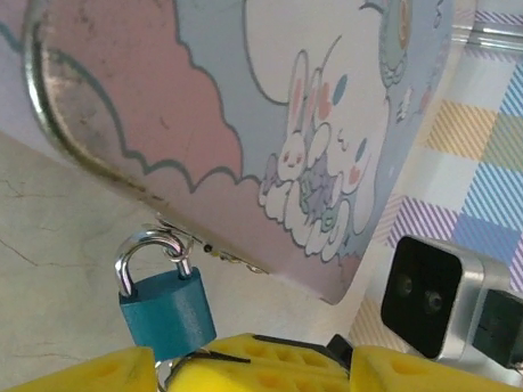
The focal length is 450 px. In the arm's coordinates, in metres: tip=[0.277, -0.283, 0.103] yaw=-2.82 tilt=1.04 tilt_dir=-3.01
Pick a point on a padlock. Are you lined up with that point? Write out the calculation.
Padlock: at (165, 307)
Spot straight below the gripper: (3, 238)
Offset right in the picture ≈ 0.014 m
Offset up in the picture ≈ -0.016 m
Picture right, in the arm's axes = (cos(yaw), sin(yaw)) = (cos(-2.82), sin(-2.82)) = (-0.949, -0.316)
Picture up, in the arm's axes = (-sin(yaw), cos(yaw)) = (0.316, -0.949)
Move = offset right × picture right + offset up × picture up = 0.014 × (-0.949, -0.316) + (-0.016) × (0.316, -0.949) = (-0.018, 0.011) m
Goal = tip + move = (0.277, -0.283) + (-0.018, 0.011) = (0.259, -0.272) m
Length of the move = √((-0.018)² + 0.011²) = 0.021 m
Lined up (within 0.02 m)? 0.021 ≥ 0.02, so no
